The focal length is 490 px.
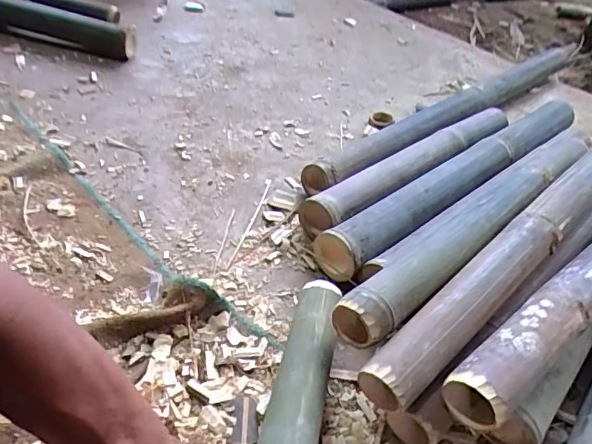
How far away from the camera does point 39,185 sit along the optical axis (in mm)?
798

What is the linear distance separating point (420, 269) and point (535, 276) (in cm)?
18.9

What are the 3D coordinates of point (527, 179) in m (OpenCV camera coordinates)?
(0.378, -0.071, 0.842)

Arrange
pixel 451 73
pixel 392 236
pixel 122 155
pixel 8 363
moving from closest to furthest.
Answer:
pixel 8 363, pixel 392 236, pixel 122 155, pixel 451 73

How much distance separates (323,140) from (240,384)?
1.982 feet

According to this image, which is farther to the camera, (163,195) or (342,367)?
(163,195)

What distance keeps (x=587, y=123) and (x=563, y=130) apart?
0.849ft

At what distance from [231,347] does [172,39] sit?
844 millimetres

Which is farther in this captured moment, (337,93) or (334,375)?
(337,93)

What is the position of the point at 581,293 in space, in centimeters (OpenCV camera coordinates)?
(35.9, 9.0, 65.4)

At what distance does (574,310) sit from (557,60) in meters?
1.110

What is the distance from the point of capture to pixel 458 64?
1.483m

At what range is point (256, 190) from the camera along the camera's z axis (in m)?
0.910

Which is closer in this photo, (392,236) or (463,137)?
(392,236)

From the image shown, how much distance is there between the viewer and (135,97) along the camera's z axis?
3.338 ft

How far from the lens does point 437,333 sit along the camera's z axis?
587 millimetres

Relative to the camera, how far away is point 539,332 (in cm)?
59.2

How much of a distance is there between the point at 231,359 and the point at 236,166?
41.8 centimetres

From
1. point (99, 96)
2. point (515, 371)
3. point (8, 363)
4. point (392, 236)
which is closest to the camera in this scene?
point (8, 363)

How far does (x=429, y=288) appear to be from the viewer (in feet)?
2.124

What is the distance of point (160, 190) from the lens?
2.824 ft

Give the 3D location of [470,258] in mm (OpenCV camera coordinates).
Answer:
(239, 50, 699)

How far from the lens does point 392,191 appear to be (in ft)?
2.903
